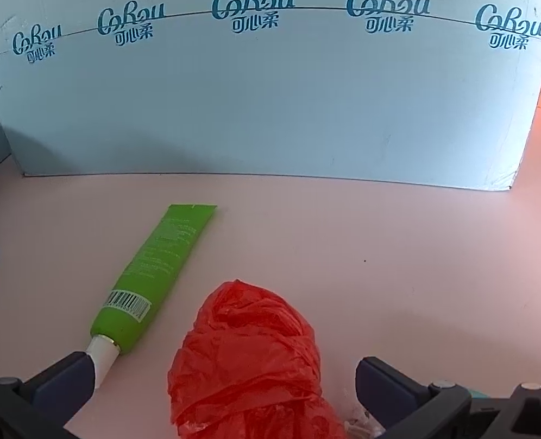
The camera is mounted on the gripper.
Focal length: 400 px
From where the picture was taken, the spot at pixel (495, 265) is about 9.5 in away.
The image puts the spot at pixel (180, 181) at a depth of 12.8 in.
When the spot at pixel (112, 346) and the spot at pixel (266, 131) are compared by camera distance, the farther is the spot at pixel (266, 131).
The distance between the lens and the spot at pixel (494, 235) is 10.4 in.
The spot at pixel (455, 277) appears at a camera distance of 9.3 in.
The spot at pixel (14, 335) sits 8.3 in from the camera.
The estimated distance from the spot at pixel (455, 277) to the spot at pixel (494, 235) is 2.3 in.
